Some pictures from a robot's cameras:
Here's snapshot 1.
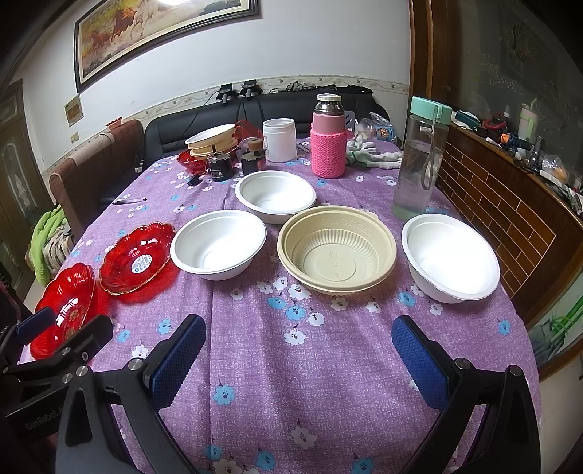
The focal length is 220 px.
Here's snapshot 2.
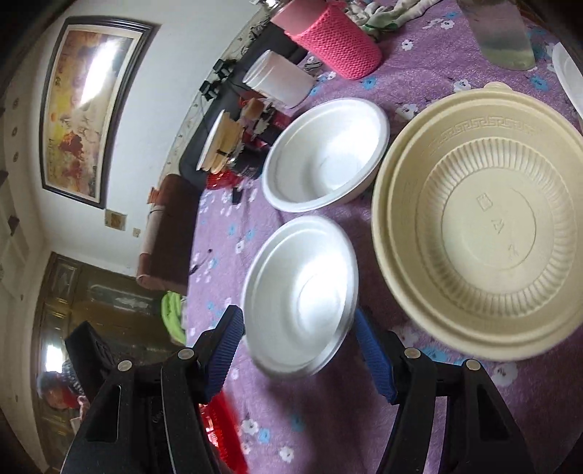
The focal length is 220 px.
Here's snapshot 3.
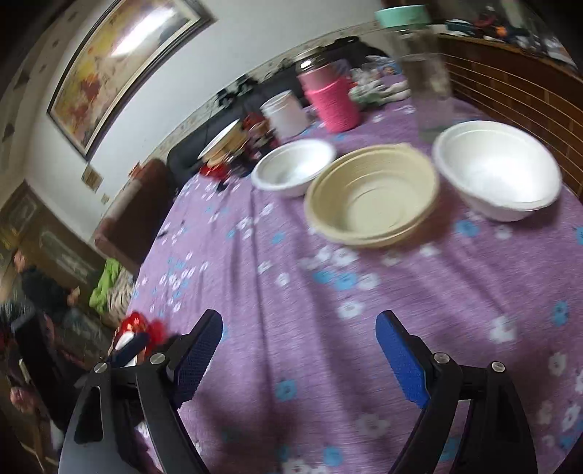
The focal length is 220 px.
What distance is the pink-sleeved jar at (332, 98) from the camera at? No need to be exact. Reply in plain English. The estimated depth of the pink-sleeved jar at (332, 98) from the camera is 35 cm.
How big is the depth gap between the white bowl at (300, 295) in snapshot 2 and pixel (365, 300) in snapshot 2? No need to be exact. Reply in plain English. Depth-wise, the white bowl at (300, 295) in snapshot 2 exceeds pixel (365, 300) in snapshot 2 by 5 cm.
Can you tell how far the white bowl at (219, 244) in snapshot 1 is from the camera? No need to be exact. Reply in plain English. The white bowl at (219, 244) in snapshot 1 is at a depth of 32 cm.
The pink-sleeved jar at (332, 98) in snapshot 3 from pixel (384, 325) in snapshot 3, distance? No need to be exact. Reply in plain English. distance from the pink-sleeved jar at (332, 98) in snapshot 3 to pixel (384, 325) in snapshot 3 is roughly 41 cm
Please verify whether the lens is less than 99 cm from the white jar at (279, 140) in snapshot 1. Yes.
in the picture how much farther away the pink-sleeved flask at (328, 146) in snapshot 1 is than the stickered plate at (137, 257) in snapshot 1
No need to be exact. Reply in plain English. The additional distance from the camera to the pink-sleeved flask at (328, 146) in snapshot 1, beyond the stickered plate at (137, 257) in snapshot 1, is 10 cm.
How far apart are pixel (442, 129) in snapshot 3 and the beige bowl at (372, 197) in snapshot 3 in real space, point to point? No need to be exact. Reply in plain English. In the real scene, pixel (442, 129) in snapshot 3 and the beige bowl at (372, 197) in snapshot 3 are separated by 17 cm, point to point.
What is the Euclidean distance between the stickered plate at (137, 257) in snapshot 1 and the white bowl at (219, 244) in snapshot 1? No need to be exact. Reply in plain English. Measured point to point, the stickered plate at (137, 257) in snapshot 1 and the white bowl at (219, 244) in snapshot 1 are 16 cm apart.
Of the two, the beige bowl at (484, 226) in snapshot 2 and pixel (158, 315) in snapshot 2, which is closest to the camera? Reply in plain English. In the comparison between the beige bowl at (484, 226) in snapshot 2 and pixel (158, 315) in snapshot 2, the closer to the camera is the beige bowl at (484, 226) in snapshot 2.
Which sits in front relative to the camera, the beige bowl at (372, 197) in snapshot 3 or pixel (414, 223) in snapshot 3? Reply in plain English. When the beige bowl at (372, 197) in snapshot 3 and pixel (414, 223) in snapshot 3 are compared by distance to the camera, the closer is pixel (414, 223) in snapshot 3.
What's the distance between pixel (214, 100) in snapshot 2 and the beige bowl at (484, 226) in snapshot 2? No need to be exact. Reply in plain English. The Euclidean distance from pixel (214, 100) in snapshot 2 to the beige bowl at (484, 226) in snapshot 2 measures 159 cm.
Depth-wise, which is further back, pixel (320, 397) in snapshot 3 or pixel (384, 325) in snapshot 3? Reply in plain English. Ranking pixel (320, 397) in snapshot 3 and pixel (384, 325) in snapshot 3 by depth, the farther comes out as pixel (320, 397) in snapshot 3.
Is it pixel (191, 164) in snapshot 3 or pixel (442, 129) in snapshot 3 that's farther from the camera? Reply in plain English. In terms of distance to the camera, between pixel (191, 164) in snapshot 3 and pixel (442, 129) in snapshot 3 the larger belongs to pixel (191, 164) in snapshot 3.
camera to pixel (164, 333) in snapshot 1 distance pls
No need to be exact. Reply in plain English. Pixel (164, 333) in snapshot 1 has a depth from the camera of 23 cm.
